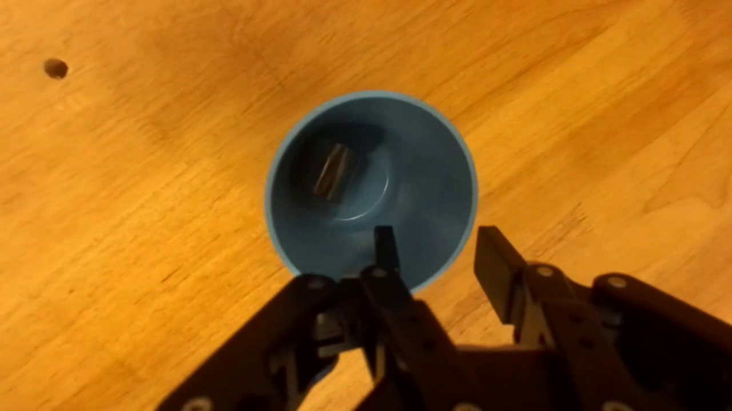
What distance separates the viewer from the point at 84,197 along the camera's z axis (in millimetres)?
208

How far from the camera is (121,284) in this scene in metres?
0.22

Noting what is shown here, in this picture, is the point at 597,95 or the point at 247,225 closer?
the point at 247,225

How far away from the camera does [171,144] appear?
0.21 m

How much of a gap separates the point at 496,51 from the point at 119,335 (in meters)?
0.26

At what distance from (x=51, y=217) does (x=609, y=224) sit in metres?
0.32

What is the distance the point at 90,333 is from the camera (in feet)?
0.73

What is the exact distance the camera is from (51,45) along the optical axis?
193 mm

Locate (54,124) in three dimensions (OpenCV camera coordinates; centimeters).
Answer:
(-14.9, -3.9, 20.0)

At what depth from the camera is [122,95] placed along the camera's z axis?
20.2cm

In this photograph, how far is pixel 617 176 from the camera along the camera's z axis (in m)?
0.26

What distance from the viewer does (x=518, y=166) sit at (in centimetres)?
24.8

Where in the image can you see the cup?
(432, 170)

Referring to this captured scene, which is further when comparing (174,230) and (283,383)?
(174,230)

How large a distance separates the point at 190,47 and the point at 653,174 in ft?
0.92

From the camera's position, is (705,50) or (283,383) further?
(705,50)

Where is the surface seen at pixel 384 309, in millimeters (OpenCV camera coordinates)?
(4, 25, 100)

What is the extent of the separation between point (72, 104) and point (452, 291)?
0.733ft
